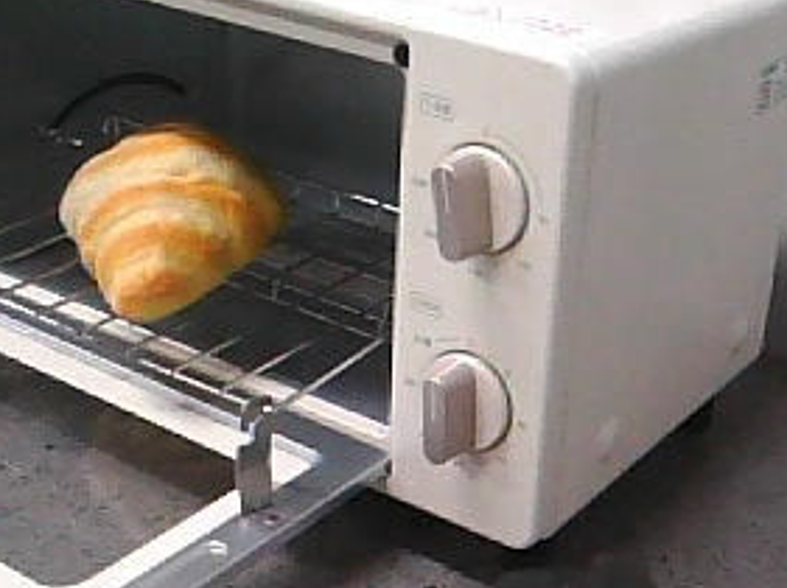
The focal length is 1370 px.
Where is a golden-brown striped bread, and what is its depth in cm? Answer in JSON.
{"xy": [166, 211], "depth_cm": 52.3}
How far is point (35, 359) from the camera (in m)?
0.569
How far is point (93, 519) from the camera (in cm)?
52.2
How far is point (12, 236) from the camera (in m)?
0.642
